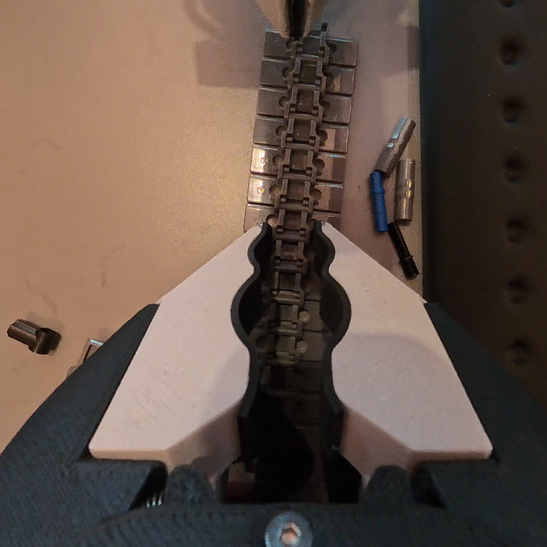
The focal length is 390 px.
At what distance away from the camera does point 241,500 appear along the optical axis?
15.3 cm

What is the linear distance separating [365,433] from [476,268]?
94mm

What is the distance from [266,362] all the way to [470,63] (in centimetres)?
13.6

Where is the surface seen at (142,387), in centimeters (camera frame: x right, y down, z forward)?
(-2.5, 2.2, 7.5)

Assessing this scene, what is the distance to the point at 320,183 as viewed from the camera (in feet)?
0.51

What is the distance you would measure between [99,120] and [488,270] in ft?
0.53

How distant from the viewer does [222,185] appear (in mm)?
158

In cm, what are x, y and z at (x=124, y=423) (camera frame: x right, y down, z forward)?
(-2.6, 2.6, 6.9)

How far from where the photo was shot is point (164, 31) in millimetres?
160

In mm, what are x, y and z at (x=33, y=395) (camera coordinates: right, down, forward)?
(-93, 48, 157)

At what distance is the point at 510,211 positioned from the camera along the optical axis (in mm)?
134

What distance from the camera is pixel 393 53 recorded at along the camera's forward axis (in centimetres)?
15.7

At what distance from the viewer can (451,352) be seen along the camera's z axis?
80mm

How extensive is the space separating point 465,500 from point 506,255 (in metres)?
0.10

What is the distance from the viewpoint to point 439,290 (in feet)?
0.47

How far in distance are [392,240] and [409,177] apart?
0.03m

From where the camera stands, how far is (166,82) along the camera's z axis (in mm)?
160
